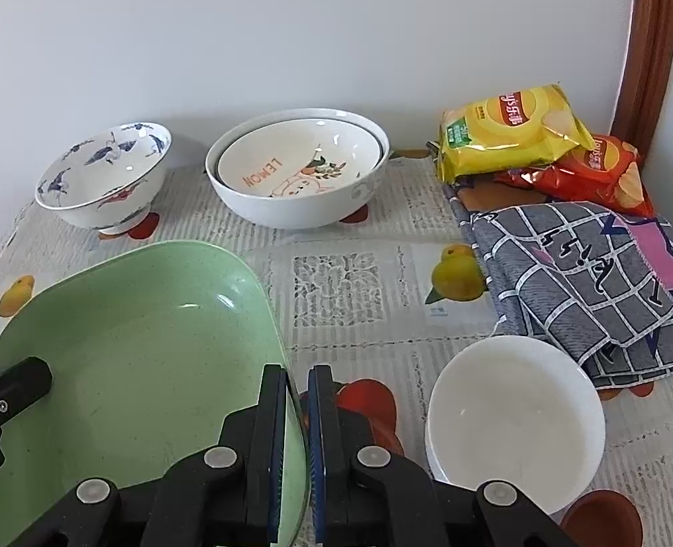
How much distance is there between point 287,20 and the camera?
0.423 m

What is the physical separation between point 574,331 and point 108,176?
1.814ft

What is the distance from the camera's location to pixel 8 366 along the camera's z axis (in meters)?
0.137

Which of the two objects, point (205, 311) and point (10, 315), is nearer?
point (205, 311)

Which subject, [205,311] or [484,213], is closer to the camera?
[205,311]

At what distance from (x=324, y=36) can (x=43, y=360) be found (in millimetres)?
458

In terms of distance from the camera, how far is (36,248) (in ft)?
1.418

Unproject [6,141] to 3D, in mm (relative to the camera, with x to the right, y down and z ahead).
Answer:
(-510, -211, 461)

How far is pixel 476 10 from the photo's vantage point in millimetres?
423

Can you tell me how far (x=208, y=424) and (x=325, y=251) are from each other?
0.880 feet

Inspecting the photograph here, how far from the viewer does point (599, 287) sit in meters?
0.321

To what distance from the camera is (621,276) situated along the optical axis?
1.075 ft

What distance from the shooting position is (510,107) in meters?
0.416

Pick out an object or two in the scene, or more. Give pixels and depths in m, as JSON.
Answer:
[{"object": "nested bowl", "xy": [299, 167], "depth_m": 0.490}]

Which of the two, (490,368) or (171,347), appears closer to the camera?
(171,347)

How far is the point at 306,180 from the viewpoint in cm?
46.8

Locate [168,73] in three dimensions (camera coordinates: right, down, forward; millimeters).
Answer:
(-210, -259, 449)

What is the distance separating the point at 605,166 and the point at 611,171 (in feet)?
0.036
